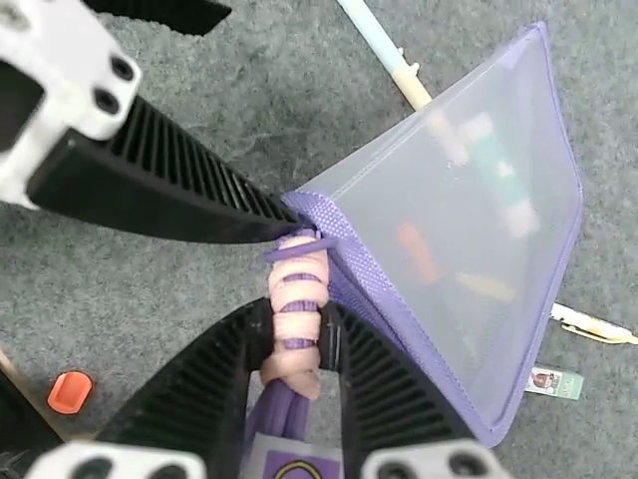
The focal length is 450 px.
depth of the small printed tag at (x=554, y=382) Answer: 28.8 cm
Give me the depth of the point at (x=200, y=212). Answer: 10.4 cm
Checking: how far is the point at (x=292, y=320) from my camera right now? Answer: 12.4 cm
Under 40 cm from the camera, the point at (x=392, y=53)? Answer yes or no. Answer: Yes
